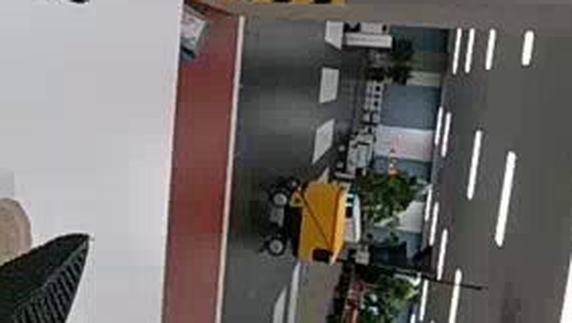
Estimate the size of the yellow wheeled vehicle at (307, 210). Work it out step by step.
Real size: about 76.1 cm
Endpoints: (301, 259), (312, 182)
Apparent size = sqrt((312 - 301)^2 + (259 - 182)^2) = 78 px
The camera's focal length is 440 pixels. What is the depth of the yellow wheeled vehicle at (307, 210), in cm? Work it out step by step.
Distance = focal length * real size / apparent size = 440 * 76.1 / 78 = 429.3 cm
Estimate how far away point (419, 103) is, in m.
13.718
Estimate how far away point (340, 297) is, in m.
11.917
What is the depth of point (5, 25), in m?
0.299
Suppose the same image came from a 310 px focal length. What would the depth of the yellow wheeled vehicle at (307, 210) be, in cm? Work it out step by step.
Distance = focal length * real size / apparent size = 310 * 76.1 / 78 = 302.4 cm
